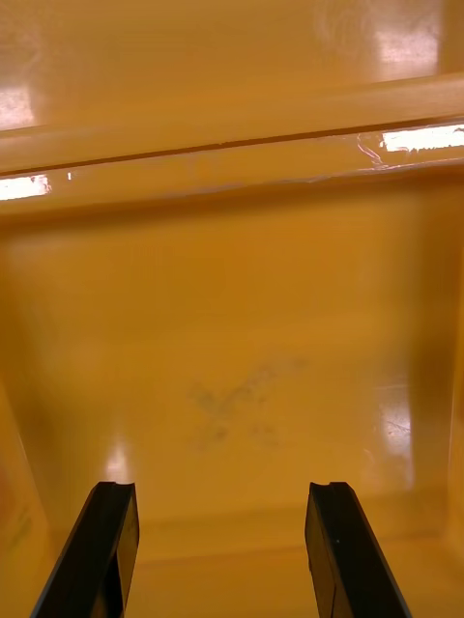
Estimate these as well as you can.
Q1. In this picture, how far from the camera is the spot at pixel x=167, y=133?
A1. ~0.149 m

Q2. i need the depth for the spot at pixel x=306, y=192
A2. ~0.220 m

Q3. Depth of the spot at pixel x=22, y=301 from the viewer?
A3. ~0.233 m

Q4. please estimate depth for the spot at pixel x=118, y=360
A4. ~0.246 m

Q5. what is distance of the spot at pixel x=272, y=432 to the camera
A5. ~0.265 m

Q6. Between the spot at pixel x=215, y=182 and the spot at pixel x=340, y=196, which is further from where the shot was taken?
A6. the spot at pixel x=340, y=196

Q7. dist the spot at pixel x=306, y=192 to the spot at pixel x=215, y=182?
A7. ~0.084 m

